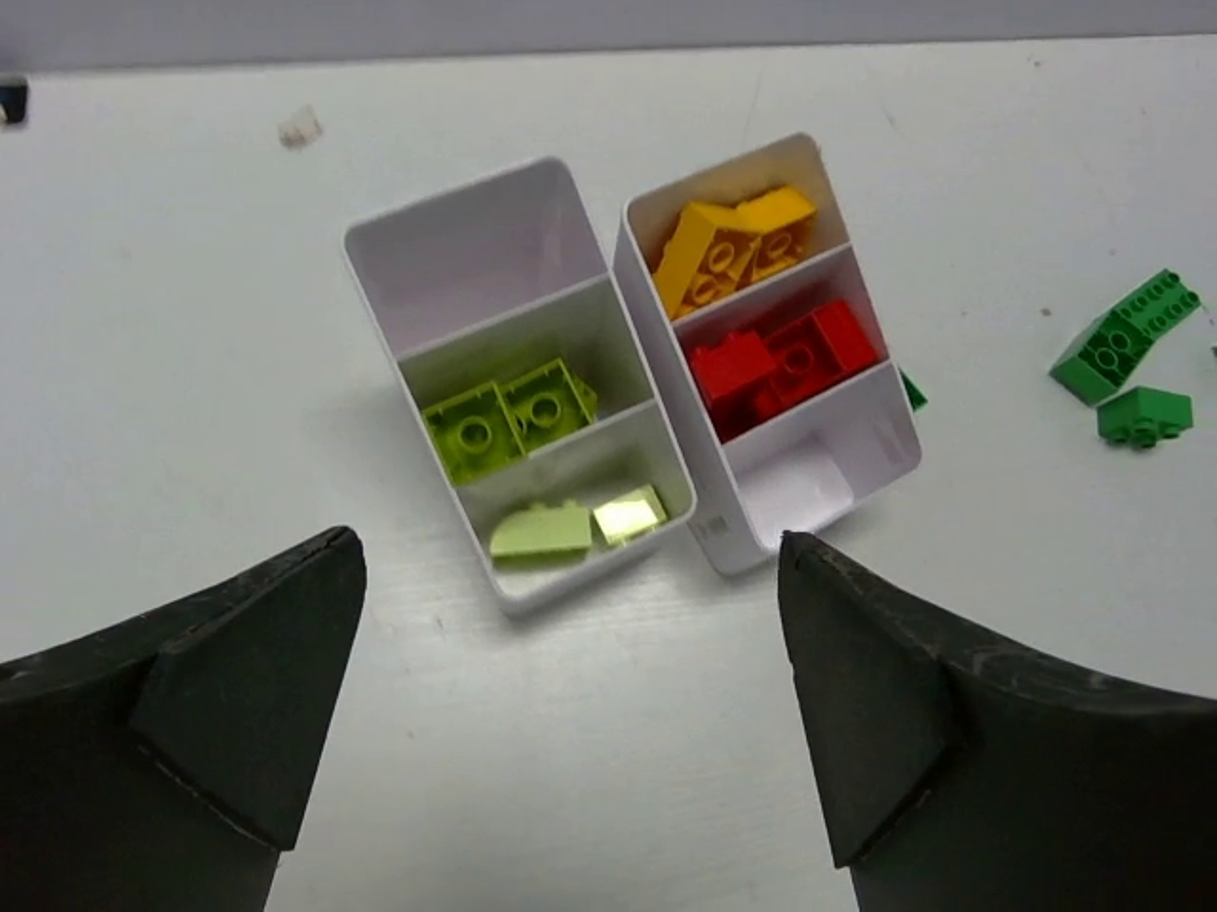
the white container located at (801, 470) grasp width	103 millimetres
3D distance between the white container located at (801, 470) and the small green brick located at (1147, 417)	195 millimetres
